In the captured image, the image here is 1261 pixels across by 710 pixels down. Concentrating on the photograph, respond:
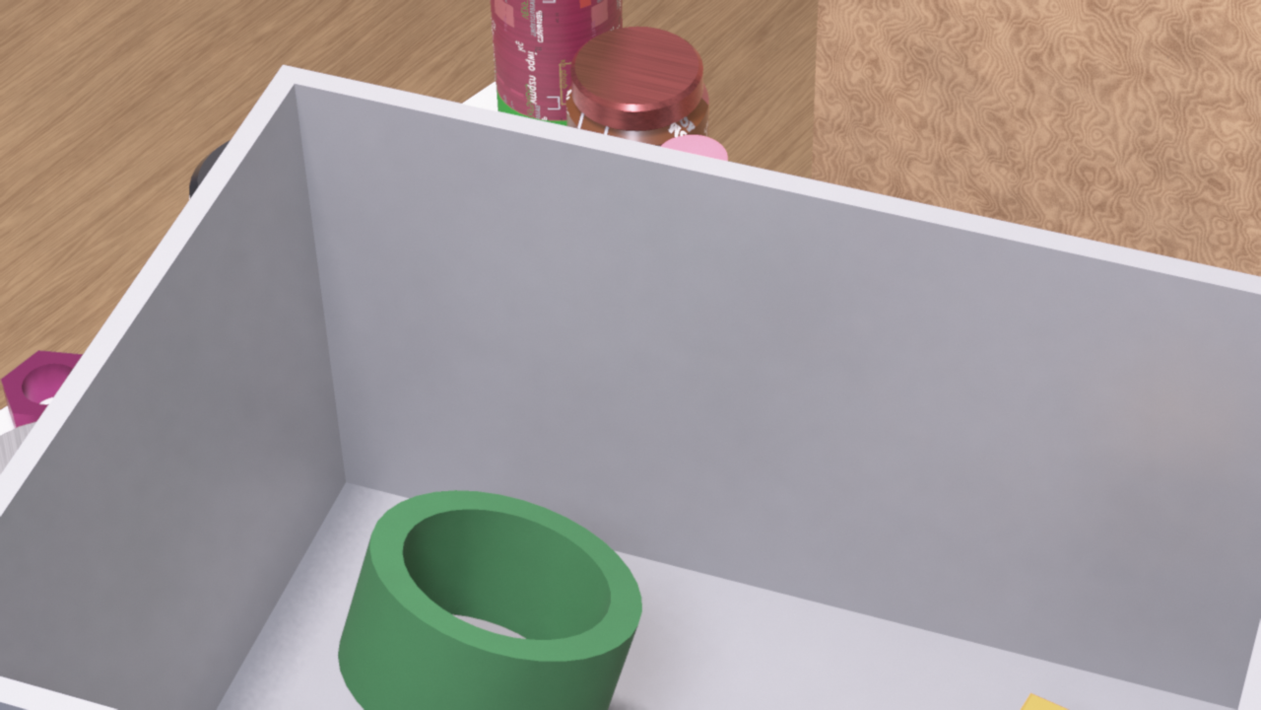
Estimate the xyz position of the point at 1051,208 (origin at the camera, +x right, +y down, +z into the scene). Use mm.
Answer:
(235, -82, 1577)

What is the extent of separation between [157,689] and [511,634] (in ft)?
0.509

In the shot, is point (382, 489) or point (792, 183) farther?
point (382, 489)

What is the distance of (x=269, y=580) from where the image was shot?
1133mm

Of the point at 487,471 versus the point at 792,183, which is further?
the point at 487,471

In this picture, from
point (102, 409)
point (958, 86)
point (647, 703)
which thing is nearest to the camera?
point (102, 409)

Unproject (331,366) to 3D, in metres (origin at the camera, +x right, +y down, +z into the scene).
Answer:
(-0.121, 0.005, 1.145)

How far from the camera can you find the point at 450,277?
3.558 ft

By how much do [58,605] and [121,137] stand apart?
5.481ft

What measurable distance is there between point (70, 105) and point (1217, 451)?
177.4 cm

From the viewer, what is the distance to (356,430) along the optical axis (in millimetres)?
1168

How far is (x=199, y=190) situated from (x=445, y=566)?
16.3 cm

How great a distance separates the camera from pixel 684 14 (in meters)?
2.686

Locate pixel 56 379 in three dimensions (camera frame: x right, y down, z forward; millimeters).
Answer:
(-250, 11, 1229)

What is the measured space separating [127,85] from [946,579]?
166.4 centimetres

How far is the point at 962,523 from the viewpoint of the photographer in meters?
1.081

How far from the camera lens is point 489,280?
1078 millimetres

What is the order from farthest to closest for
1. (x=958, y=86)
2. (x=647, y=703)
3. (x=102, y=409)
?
(x=958, y=86) → (x=647, y=703) → (x=102, y=409)

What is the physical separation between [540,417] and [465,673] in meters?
0.187

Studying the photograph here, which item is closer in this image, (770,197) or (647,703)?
(770,197)

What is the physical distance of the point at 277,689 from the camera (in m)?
1.116

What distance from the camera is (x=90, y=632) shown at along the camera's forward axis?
0.977 m

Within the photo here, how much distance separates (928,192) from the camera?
1633mm
